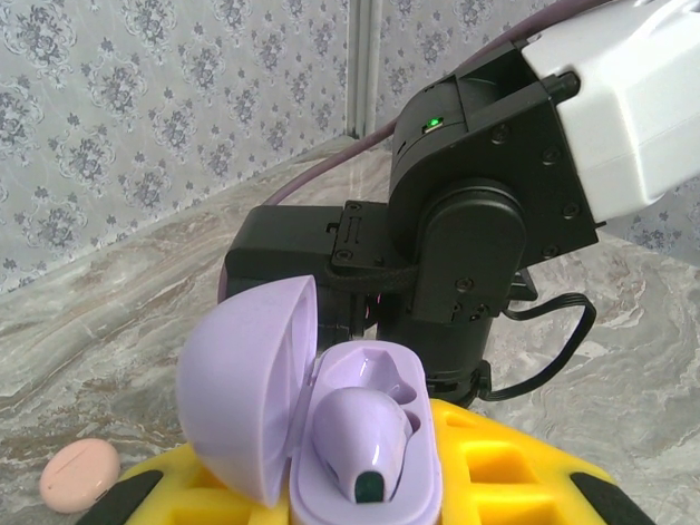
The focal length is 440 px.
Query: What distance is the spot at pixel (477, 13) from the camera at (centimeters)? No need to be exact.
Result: 63 cm
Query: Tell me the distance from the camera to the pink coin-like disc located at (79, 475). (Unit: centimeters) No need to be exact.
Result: 31 cm
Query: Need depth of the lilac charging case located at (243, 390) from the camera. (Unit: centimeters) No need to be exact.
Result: 5 cm
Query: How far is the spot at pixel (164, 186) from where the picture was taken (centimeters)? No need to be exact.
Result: 59 cm
